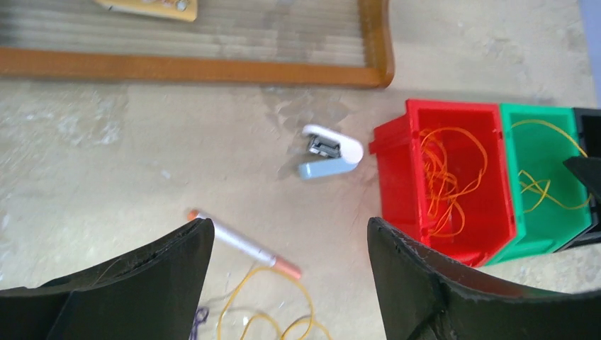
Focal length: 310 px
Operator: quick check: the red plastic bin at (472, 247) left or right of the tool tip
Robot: right
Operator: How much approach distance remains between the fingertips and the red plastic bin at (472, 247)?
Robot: approx. 90 mm
